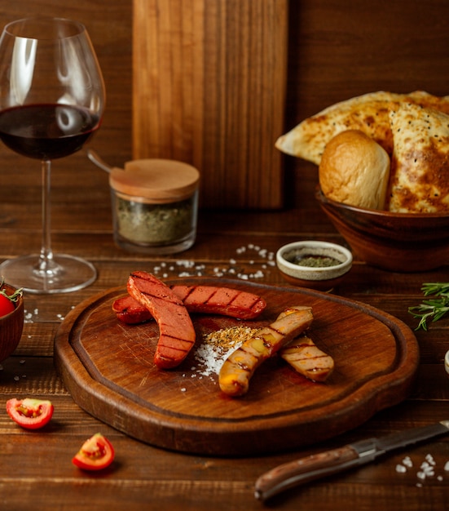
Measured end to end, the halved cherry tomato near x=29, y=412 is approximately 32 millimetres.
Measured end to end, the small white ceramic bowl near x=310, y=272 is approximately 65 millimetres.
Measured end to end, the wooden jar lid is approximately 82 millimetres.
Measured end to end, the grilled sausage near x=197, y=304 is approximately 121 millimetres.
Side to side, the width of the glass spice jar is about 78 millimetres.
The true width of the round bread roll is 65 millimetres.
